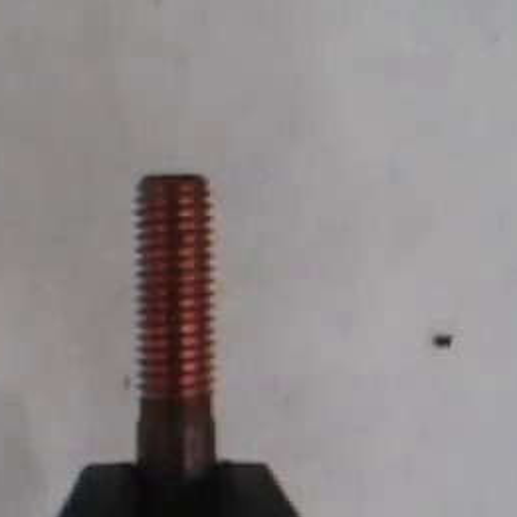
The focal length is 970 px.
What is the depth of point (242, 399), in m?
0.188
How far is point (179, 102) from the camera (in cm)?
18.7
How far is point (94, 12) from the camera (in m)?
0.184
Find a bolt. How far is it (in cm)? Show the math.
Pixel: (177, 280)
Endpoints: (176, 177), (176, 474)
Size in the image = 474 - 177 = 297 px
Physical size: about 3.4 cm
Distance = focal length * physical size / size in the image = 970 * 3.4 / 297 = 11.1 cm
